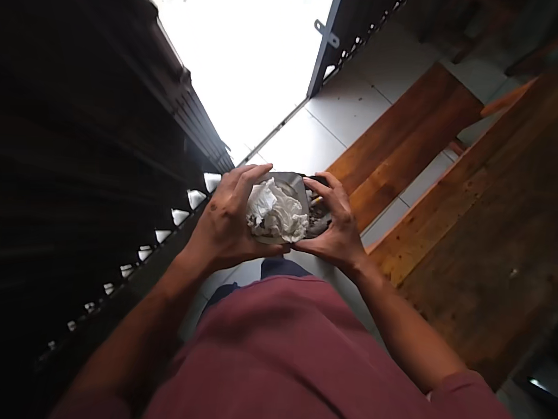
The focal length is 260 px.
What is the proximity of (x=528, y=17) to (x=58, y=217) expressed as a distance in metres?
2.11

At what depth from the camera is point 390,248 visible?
81.1 cm

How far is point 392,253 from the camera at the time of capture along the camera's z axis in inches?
31.88

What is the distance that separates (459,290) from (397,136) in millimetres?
675

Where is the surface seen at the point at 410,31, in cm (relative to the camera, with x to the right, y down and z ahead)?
(84.4, -113.9, 167.9)

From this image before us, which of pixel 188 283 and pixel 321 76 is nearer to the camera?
pixel 188 283

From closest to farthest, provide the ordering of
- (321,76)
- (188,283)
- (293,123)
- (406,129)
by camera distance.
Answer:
(188,283), (406,129), (321,76), (293,123)

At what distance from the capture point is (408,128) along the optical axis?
45.08 inches

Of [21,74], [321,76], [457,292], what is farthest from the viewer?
[321,76]

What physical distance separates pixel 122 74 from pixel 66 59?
10.8 centimetres

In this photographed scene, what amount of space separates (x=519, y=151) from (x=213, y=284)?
1344mm

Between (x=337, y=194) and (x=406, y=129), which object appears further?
(x=406, y=129)

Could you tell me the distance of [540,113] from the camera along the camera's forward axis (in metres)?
0.84

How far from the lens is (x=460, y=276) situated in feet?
2.64

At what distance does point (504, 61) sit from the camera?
154.1 cm

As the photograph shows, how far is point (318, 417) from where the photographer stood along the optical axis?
233 mm

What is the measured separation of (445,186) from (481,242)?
20.3 centimetres

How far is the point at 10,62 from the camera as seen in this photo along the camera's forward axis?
0.40 meters

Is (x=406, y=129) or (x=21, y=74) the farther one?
(x=406, y=129)

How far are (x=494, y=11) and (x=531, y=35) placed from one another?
0.29 metres

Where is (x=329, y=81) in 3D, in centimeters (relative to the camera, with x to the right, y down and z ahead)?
(31.0, -78.2, 159.9)

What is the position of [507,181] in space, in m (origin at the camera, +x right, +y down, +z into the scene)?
(0.700, -0.086, 0.802)

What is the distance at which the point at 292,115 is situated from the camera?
1531 mm
